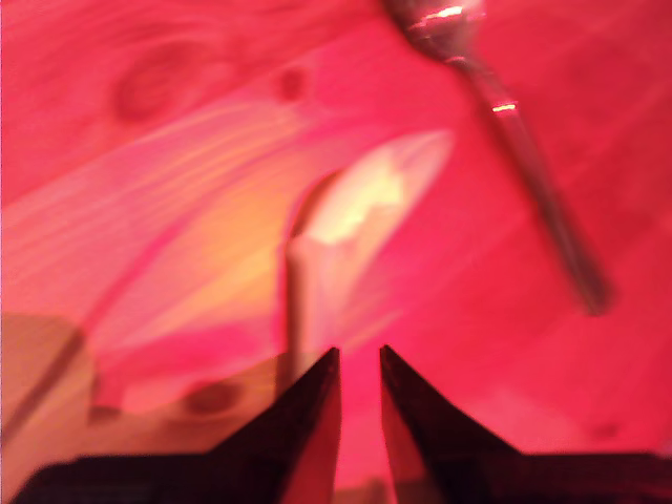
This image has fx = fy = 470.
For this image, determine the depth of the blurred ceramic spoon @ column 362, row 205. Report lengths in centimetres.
That's 17.0 cm.
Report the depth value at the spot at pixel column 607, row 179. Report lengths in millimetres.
It's 224 mm away.
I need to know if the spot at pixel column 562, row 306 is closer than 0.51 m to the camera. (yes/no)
Yes
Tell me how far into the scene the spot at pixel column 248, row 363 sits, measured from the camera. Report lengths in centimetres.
Roughly 15.2 cm.
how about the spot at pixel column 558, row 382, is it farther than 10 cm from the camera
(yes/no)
Yes
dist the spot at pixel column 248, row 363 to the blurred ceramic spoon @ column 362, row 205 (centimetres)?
About 6.7 cm.
